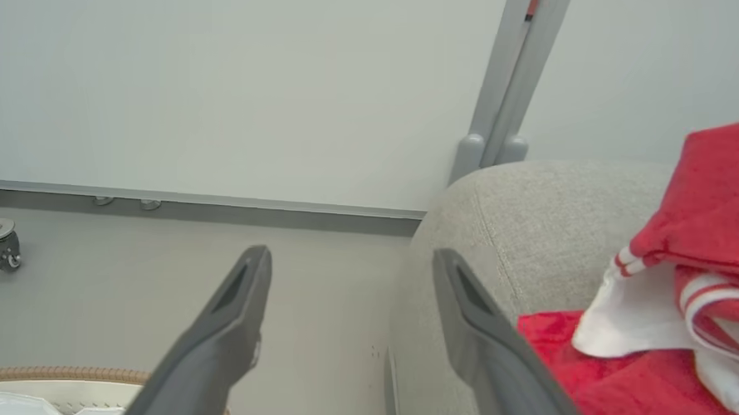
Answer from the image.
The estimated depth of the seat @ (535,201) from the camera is 33.2 cm.
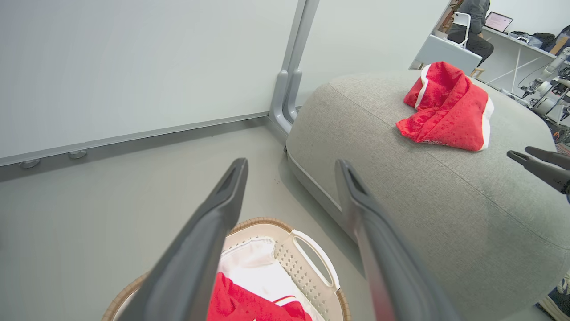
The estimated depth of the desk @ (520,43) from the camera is 270.7 cm.
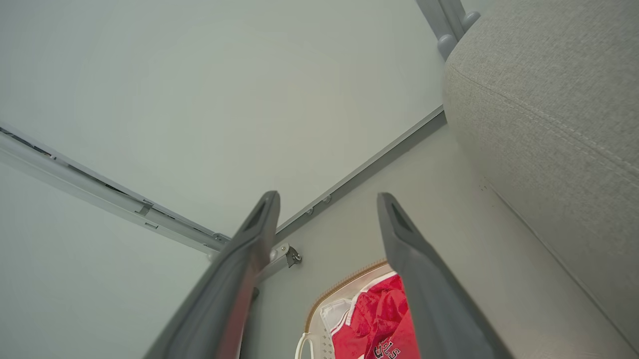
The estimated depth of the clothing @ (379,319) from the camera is 37.2 cm.
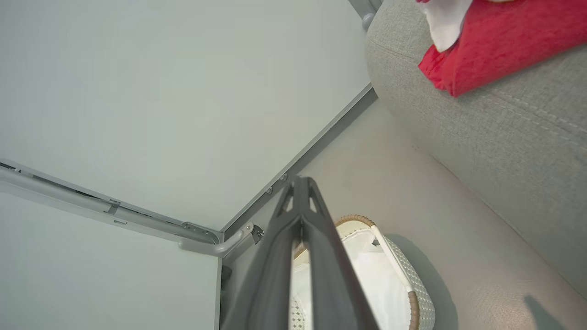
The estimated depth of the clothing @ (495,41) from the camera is 14.9 cm.
